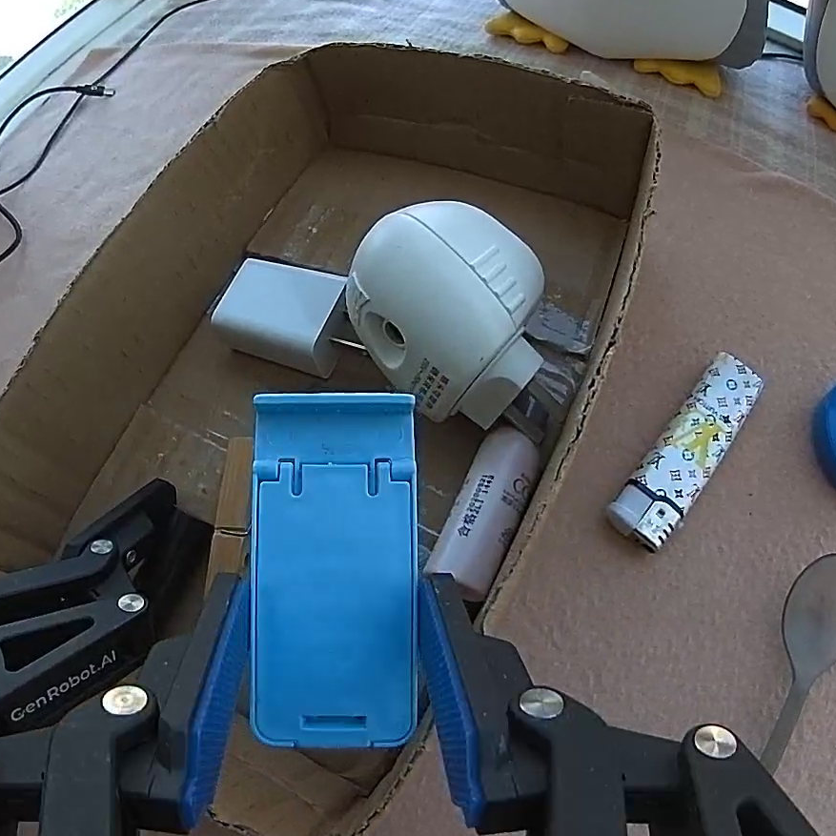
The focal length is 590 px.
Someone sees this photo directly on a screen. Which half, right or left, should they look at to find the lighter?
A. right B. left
A. right
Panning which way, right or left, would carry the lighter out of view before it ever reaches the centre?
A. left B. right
A. left
